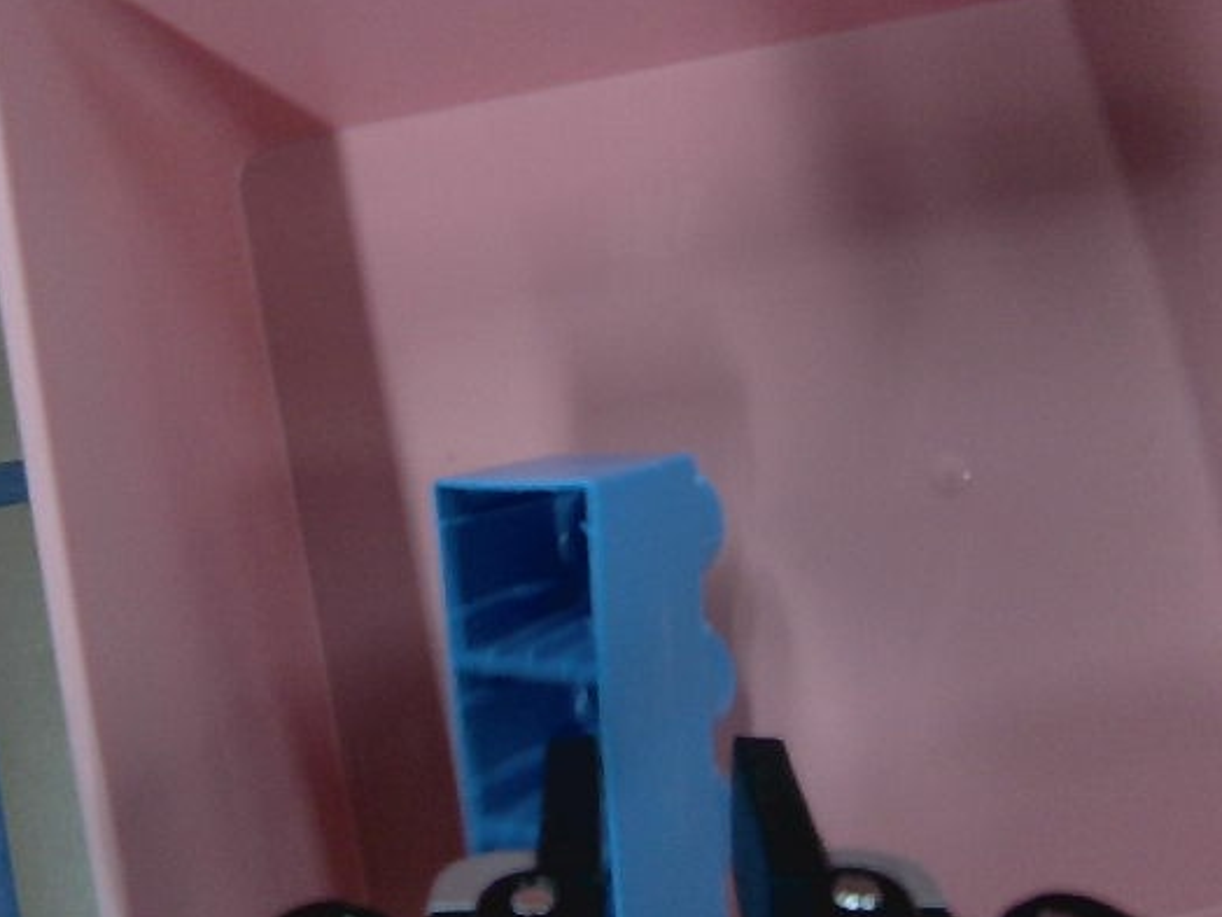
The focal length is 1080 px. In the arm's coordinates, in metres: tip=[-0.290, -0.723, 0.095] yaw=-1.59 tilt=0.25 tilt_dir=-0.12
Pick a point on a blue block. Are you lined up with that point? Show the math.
Blue block: pixel (600, 708)
Going straight down, the gripper lands at: (666, 764)
Error right in the picture ≈ -0.010 m
Error up in the picture ≈ 0.011 m
Picture right, in the arm's axes = (cos(yaw), sin(yaw)) = (cos(-1.59), sin(-1.59)) = (-0.019, -1.000)
Picture up, in the arm's axes = (-sin(yaw), cos(yaw)) = (1.000, -0.019)
Move = error right × picture right + error up × picture up = -0.010 × (-0.019, -1.000) + 0.011 × (1.000, -0.019) = (0.011, 0.010) m
New position = tip + move = (-0.290, -0.723) + (0.011, 0.010) = (-0.279, -0.713) m
Length of the move = √(0.011² + 0.010²) = 0.015 m
Lined up (within 0.02 m)? 0.015 < 0.02, so yes
